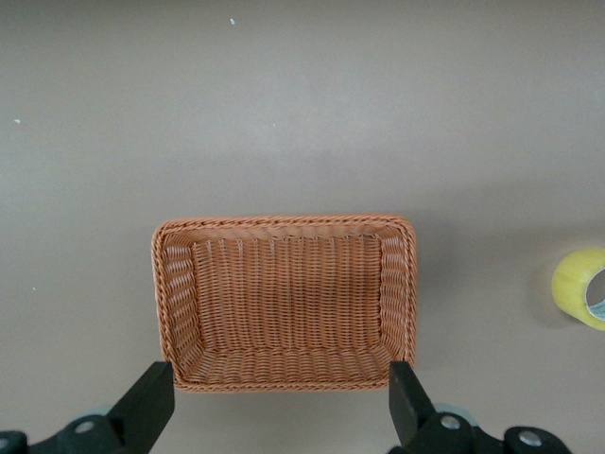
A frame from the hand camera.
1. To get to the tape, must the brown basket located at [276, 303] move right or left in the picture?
Right
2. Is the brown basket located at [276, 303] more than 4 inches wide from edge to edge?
Yes
